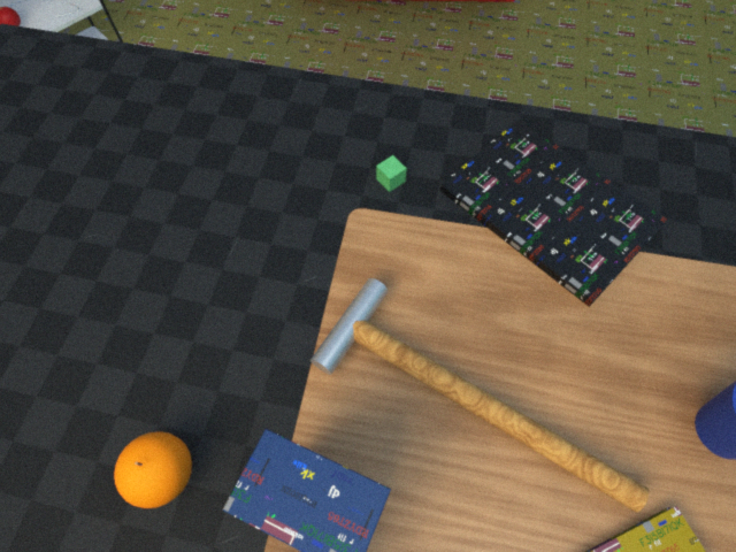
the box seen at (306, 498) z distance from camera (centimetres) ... 33.7
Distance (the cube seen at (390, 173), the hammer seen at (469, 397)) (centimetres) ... 28.3
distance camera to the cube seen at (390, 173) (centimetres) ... 62.5
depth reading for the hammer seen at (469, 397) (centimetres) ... 50.0
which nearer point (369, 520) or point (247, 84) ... point (369, 520)
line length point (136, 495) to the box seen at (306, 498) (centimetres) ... 19.1
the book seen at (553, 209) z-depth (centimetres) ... 61.4
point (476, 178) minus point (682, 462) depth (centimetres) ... 14.1
